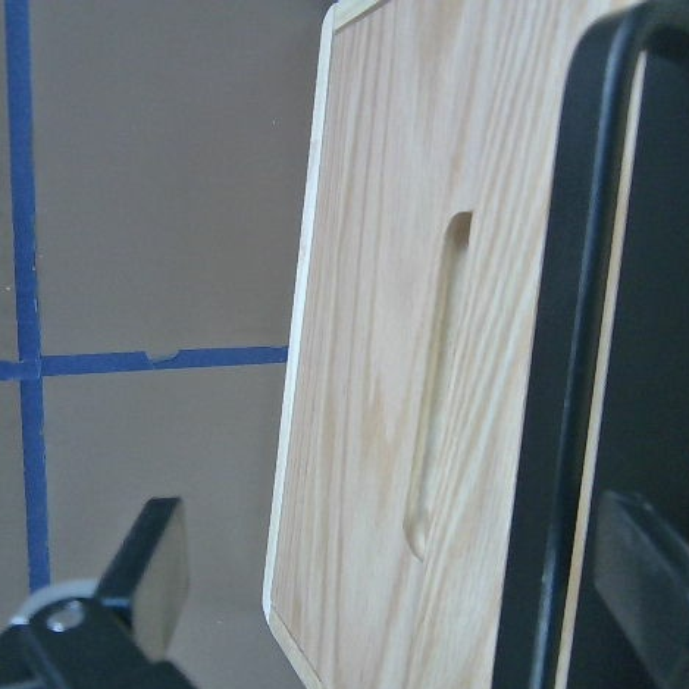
Q1. How much should the claw move across and up or down to aim at the drawer at (368, 369)?
A1. Translate 0.3 cm left and 0.3 cm up.

Q2. How far should the end effector advance along its axis to be level with the drawer at (368, 369)?
A2. About 13.6 cm, forward only.

